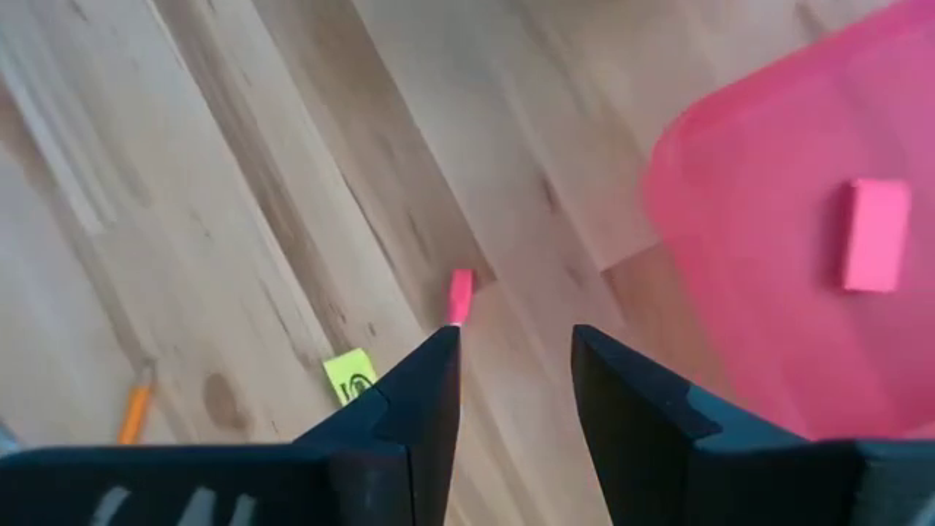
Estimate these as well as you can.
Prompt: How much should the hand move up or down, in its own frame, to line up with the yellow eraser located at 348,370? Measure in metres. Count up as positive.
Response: -0.074

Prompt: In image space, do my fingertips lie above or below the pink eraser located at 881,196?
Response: below

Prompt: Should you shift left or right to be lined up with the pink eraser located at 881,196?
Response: right

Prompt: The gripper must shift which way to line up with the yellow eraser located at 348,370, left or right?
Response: left

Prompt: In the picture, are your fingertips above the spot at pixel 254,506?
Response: yes

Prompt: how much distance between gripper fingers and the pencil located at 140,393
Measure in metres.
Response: 0.229

